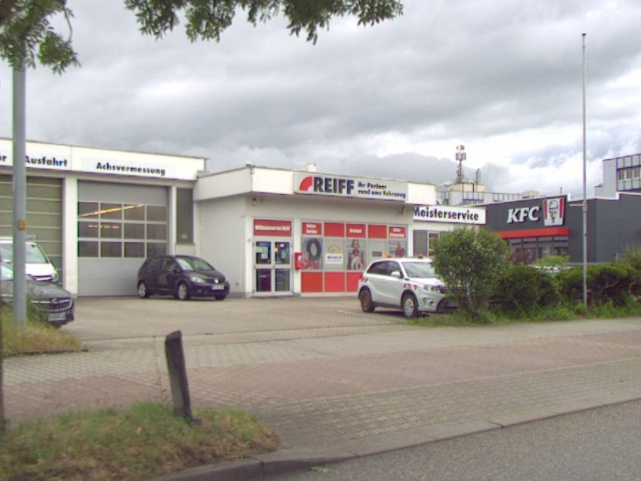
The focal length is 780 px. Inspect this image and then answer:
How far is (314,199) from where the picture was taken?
31.2 meters

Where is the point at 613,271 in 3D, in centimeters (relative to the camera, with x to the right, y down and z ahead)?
(864, 91, 2413)

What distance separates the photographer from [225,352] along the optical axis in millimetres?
11717

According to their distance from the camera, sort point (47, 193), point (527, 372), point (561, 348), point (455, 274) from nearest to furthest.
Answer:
point (527, 372) < point (561, 348) < point (455, 274) < point (47, 193)

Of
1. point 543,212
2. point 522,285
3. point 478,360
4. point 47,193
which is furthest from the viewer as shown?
point 543,212

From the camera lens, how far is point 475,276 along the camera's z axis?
1941 cm

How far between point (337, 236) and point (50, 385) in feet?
78.3

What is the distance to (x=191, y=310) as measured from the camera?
21.7 metres

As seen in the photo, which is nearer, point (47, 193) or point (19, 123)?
point (19, 123)

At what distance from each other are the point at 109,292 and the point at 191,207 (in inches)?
187

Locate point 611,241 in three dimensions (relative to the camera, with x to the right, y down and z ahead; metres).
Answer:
(18.77, 0.10, 52.81)

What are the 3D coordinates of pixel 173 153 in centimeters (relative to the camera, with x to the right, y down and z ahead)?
(-579, -328, 3033)

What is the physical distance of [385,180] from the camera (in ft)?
106

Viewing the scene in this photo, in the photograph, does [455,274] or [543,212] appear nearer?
[455,274]

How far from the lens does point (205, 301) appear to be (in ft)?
82.0

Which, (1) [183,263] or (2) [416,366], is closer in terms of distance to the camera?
(2) [416,366]

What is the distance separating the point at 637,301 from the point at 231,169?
47.1 feet

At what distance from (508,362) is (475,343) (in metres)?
2.69

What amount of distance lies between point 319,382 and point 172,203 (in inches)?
890

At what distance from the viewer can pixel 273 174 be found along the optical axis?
28756mm

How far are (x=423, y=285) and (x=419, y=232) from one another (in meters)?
22.9

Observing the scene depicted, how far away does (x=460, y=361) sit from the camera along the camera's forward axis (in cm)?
1144

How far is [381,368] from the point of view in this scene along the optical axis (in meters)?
10.5
